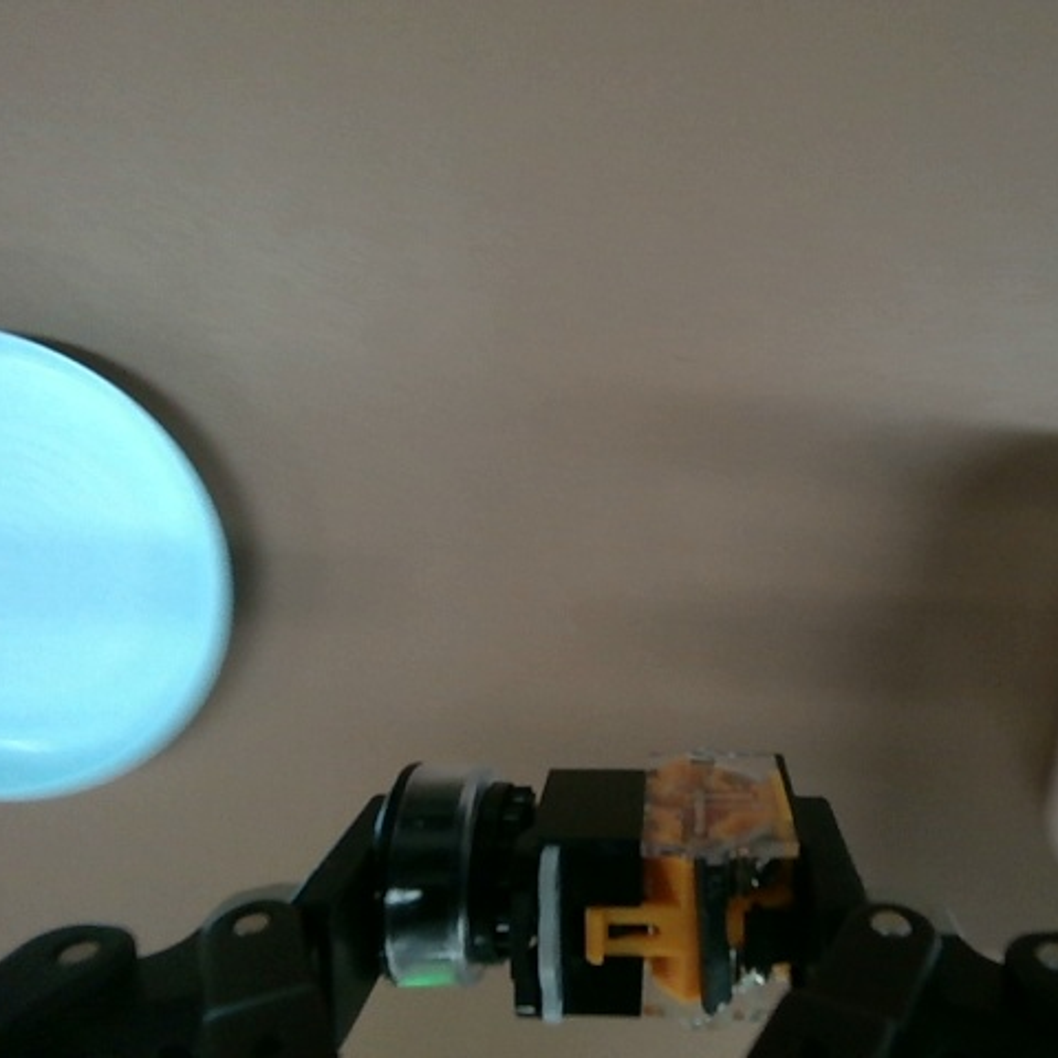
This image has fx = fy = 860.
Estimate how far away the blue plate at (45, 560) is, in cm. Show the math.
True span ≈ 17.0 cm
Opposite edges: (85, 366), (85, 787)
Span in the image = 787 - 366 = 421 px
Depth = focal length · true span / span in the image = 860 · 17.0 / 421 = 34.7 cm
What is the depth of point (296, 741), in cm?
36.7
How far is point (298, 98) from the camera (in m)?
0.315
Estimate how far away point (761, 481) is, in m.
0.362
